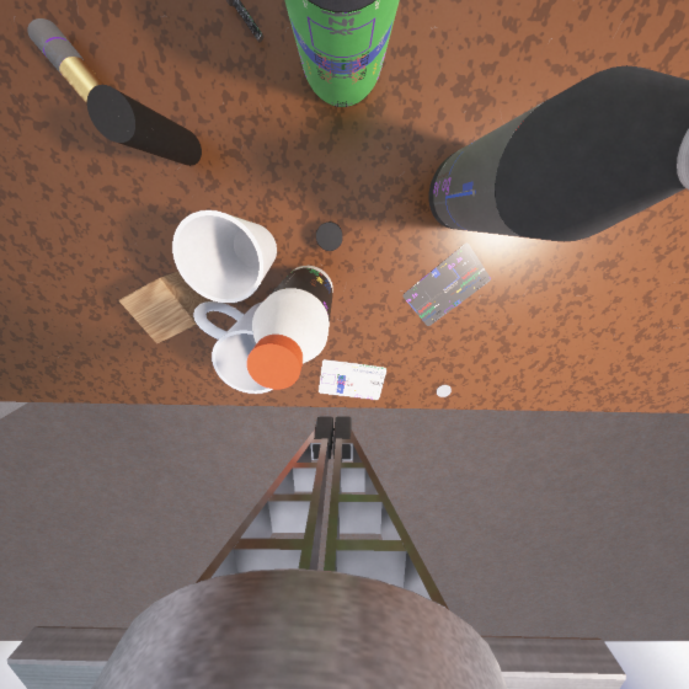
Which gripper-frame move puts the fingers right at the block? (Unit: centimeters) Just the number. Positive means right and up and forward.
[-17.1, +4.6, +11.7]
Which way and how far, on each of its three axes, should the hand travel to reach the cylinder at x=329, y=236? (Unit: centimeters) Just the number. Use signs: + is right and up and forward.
[-1.2, +11.1, +14.4]
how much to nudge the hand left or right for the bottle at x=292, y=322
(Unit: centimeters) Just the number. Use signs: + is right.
-2.8
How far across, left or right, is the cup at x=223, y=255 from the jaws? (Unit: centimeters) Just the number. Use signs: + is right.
-11.6
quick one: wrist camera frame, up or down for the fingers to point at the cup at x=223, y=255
up
